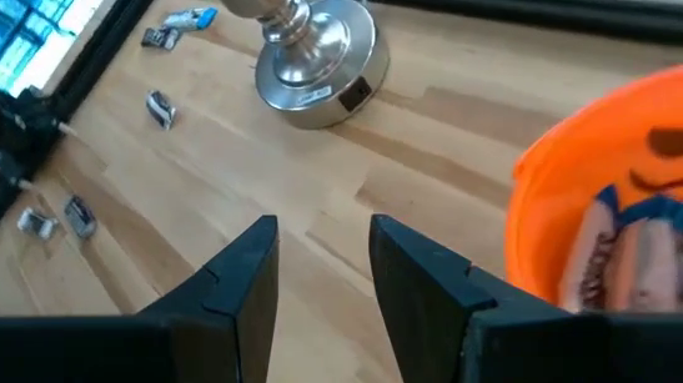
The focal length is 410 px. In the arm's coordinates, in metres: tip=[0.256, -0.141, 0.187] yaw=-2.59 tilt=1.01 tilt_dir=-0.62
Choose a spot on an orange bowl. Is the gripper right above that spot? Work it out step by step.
Orange bowl: pixel (601, 207)
Spot straight below the gripper: (472, 328)
Offset right in the picture ≈ 0.082 m
Offset up in the picture ≈ 0.047 m
Picture right, in the arm's axes = (cos(yaw), sin(yaw)) = (cos(-2.59), sin(-2.59)) = (-0.852, -0.524)
Picture up, in the arm's axes = (-sin(yaw), cos(yaw)) = (0.524, -0.852)
Move = offset right × picture right + offset up × picture up = 0.082 × (-0.852, -0.524) + 0.047 × (0.524, -0.852) = (-0.045, -0.083) m
New position = tip + move = (0.256, -0.141) + (-0.045, -0.083) = (0.211, -0.224) m
Distance to move = √((-0.045)² + (-0.083)²) = 0.094 m
Lined up (within 0.02 m)? 0.094 ≥ 0.02, so no
